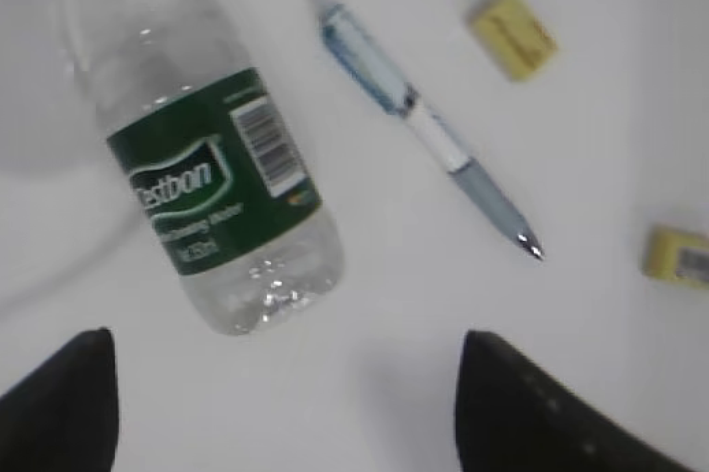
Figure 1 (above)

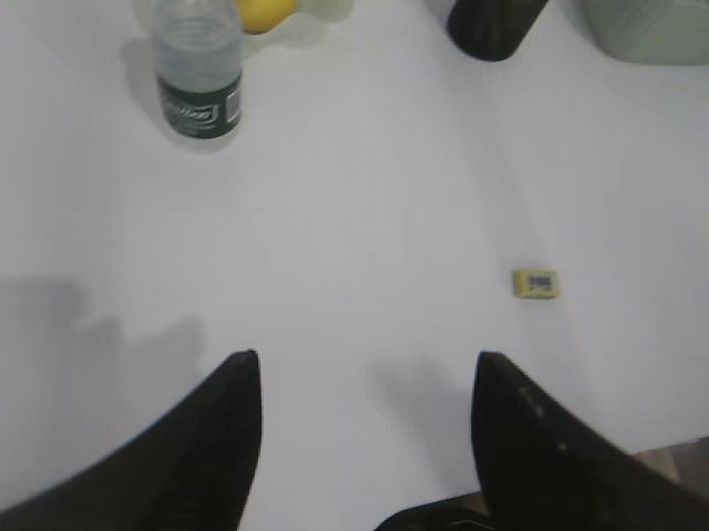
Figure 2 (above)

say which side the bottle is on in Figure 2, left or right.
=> Left
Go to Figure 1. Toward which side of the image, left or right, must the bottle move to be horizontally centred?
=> Right
